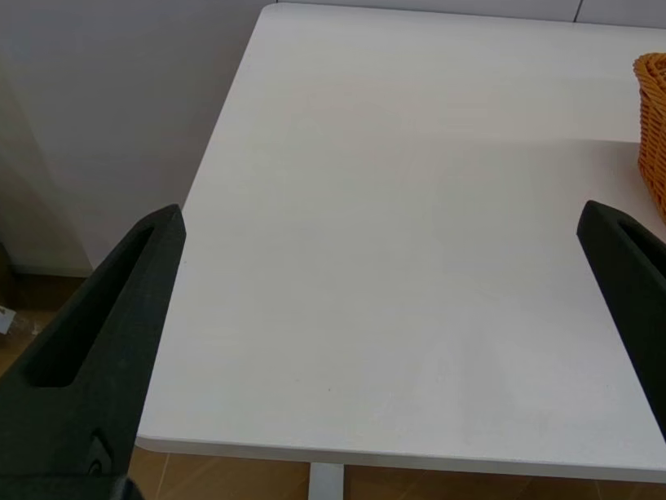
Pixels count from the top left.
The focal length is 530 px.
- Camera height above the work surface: 28.1cm
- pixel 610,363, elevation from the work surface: 0.0cm
